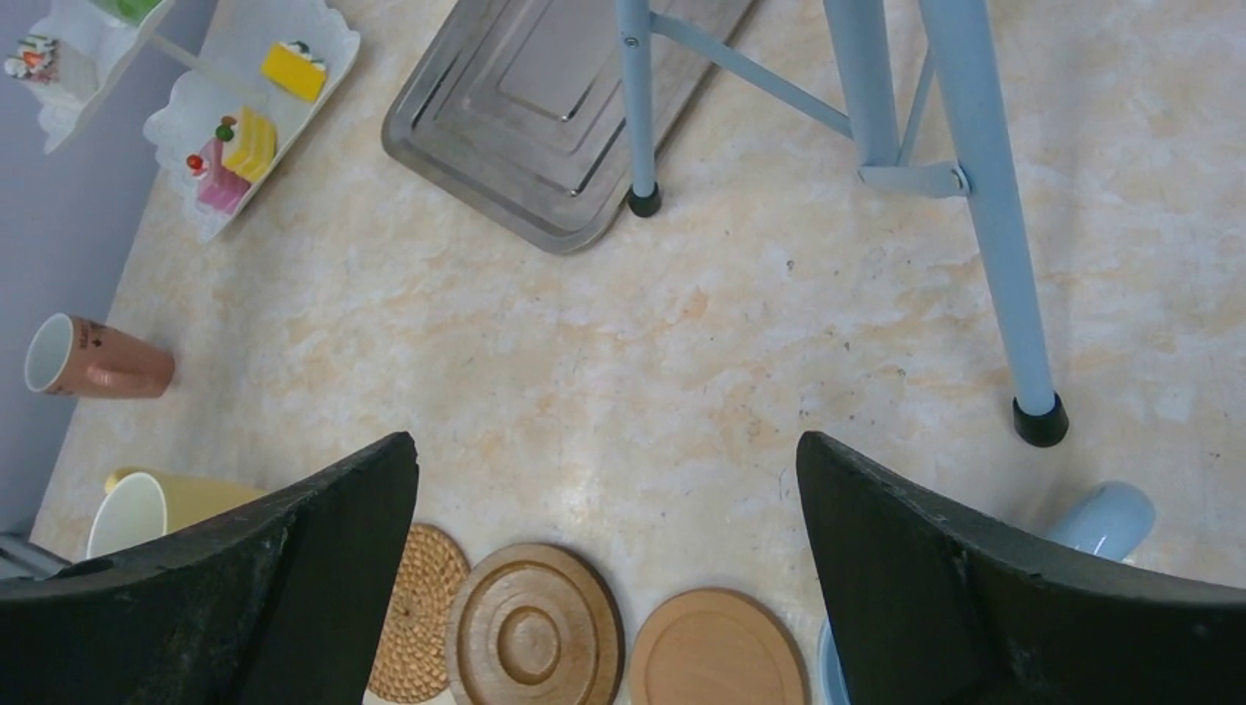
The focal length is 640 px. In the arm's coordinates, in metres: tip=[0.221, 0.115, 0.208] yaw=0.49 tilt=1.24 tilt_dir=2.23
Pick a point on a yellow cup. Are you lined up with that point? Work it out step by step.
Yellow cup: at (157, 503)
Going straight down, the gripper lands at: (790, 514)
Offset right in the picture ≈ -0.388 m
Offset up in the picture ≈ 0.016 m
Picture right, in the arm's axes = (cos(yaw), sin(yaw)) = (cos(0.49), sin(0.49)) = (0.882, 0.471)
Picture up, in the arm's axes = (-sin(yaw), cos(yaw)) = (-0.471, 0.882)
Move = offset right * picture right + offset up * picture up = -0.388 * (0.882, 0.471) + 0.016 * (-0.471, 0.882) = (-0.350, -0.169) m
New position = tip + move = (0.221, 0.115) + (-0.350, -0.169) = (-0.129, -0.054) m
Length of the move = sqrt((-0.350)^2 + (-0.169)^2) = 0.389 m
Lined up (within 0.02 m)? 0.389 >= 0.02, so no
